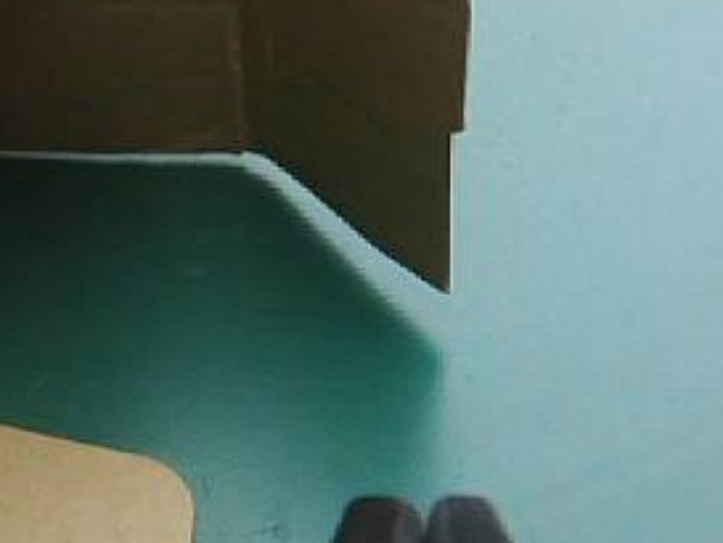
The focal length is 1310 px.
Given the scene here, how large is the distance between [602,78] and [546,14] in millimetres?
43

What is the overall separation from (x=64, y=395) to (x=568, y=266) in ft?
0.487

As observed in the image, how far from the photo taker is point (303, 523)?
0.319m

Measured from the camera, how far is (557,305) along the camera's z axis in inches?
14.70

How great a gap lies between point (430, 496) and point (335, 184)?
4.15 inches

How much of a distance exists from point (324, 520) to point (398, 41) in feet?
0.395

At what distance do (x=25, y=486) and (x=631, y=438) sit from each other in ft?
0.502

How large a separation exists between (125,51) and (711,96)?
0.657ft

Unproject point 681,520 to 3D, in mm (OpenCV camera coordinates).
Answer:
(79, 61, 322)

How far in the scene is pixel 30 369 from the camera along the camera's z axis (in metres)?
0.351

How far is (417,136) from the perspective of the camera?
1.127 feet

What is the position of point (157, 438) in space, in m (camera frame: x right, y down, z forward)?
(-0.052, 0.042, 0.336)

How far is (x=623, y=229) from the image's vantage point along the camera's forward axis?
0.398 m

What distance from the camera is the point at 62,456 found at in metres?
0.329

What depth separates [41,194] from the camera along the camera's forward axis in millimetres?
401

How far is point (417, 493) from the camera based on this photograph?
326mm

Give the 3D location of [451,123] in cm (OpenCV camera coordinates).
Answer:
(2.3, -3.8, 32.9)

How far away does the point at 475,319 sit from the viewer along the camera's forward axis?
1.211 feet
